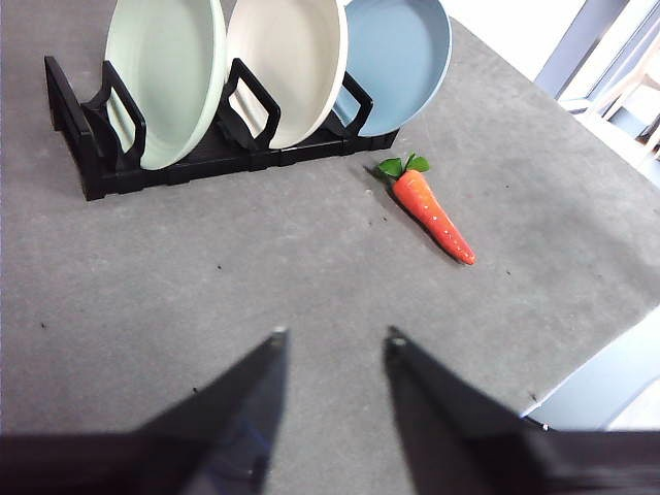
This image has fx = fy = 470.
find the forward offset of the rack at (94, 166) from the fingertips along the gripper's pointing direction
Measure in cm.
About 29.7 cm.
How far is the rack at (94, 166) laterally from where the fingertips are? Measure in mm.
213 mm left.
